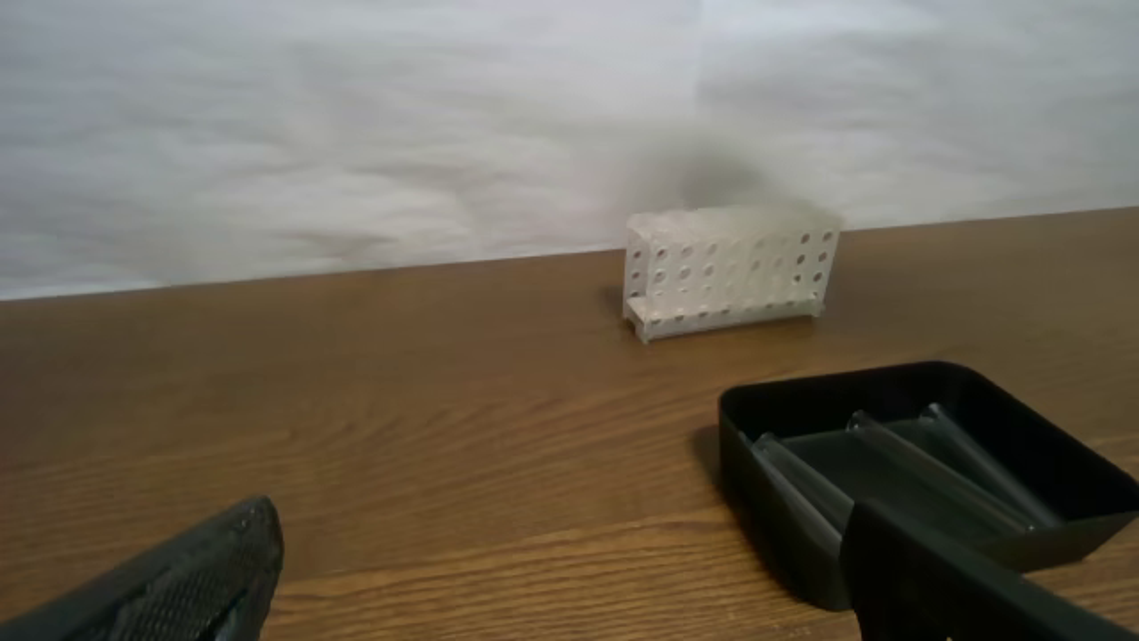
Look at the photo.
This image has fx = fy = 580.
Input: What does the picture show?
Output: A wooden table holds a white rack with round holes and a black bin with clear tubes in it, with two dark gripper fingers at the bottom edge and a white sheet behind.
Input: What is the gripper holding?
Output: The gripper doesn't appear to be holding anything.
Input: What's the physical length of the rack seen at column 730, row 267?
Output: about 0.186m
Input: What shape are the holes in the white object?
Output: The holes are round.
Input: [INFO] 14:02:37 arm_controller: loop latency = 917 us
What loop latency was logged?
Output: The logged loop latency was 917 us.
